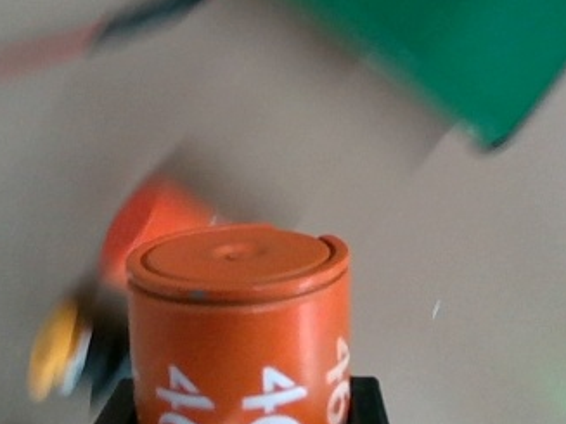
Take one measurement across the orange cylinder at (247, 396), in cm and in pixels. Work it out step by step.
Real size: about 4.1 cm
Opposite edges: (135, 396), (348, 396)
Apparent size = 348 - 135 = 213 px
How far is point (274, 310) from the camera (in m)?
0.116
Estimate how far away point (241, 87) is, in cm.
33.6
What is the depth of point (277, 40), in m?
0.332
